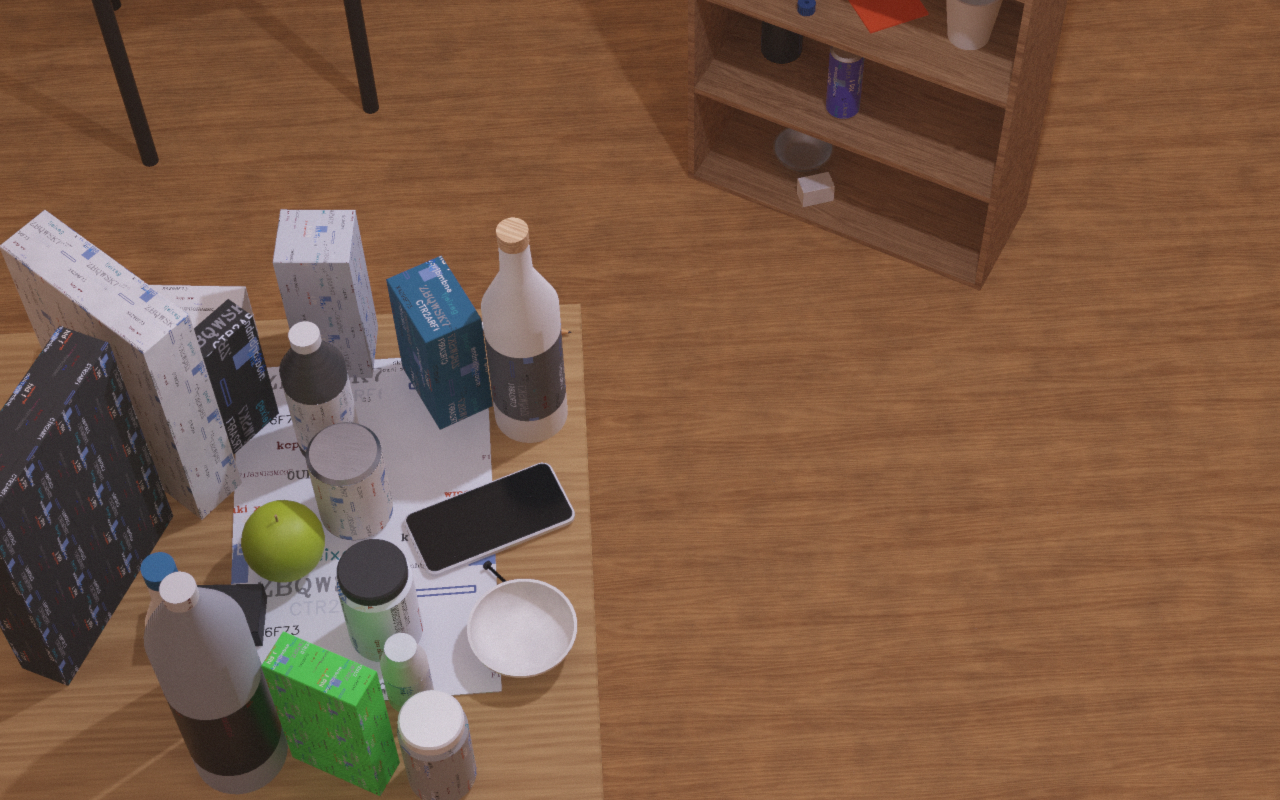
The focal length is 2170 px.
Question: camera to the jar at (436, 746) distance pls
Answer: about 6.3 ft

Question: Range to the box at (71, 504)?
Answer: about 6.5 ft

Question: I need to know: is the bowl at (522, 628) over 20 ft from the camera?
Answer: no

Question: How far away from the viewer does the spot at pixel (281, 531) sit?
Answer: about 6.9 ft

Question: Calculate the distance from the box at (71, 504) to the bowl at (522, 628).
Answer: about 1.5 ft

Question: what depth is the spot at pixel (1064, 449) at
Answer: about 10.8 ft

